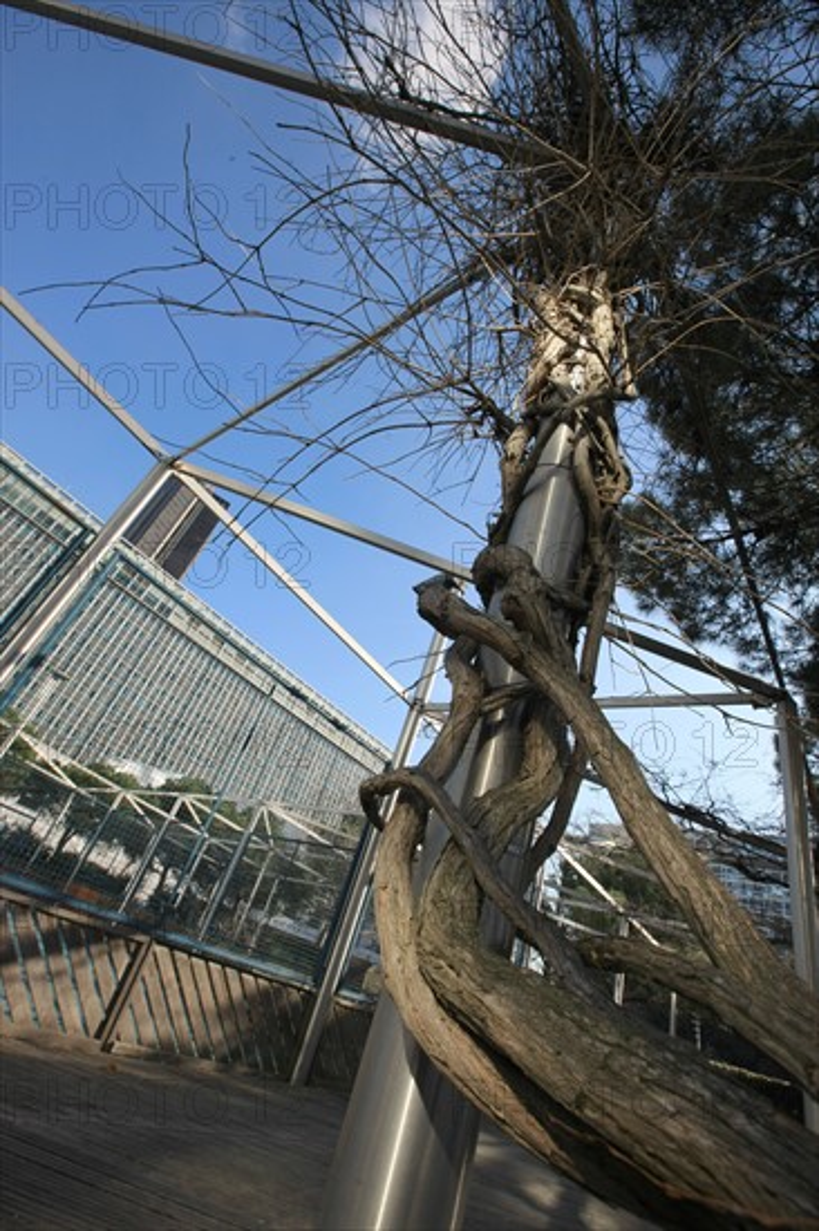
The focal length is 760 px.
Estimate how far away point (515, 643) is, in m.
1.413
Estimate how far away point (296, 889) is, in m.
5.905
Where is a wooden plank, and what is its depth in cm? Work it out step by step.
Location: (70, 979)
Edges: (59, 918), (81, 1035)
Size in the image = sqrt((81 - 59)^2 + (1035 - 918)^2) = 119 px
Physical size: about 62.9 cm
Distance from the camera = focal length * physical size / size in the image = 760 * 62.9 / 119 = 401.7 cm
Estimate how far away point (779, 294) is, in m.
3.340
